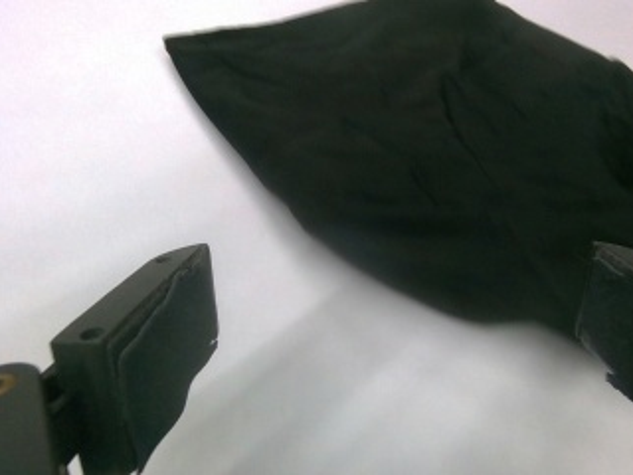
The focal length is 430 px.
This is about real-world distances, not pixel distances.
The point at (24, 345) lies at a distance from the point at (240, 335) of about 6 cm.
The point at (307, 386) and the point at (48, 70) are 18 cm apart.
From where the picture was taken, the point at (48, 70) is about 20 cm away.
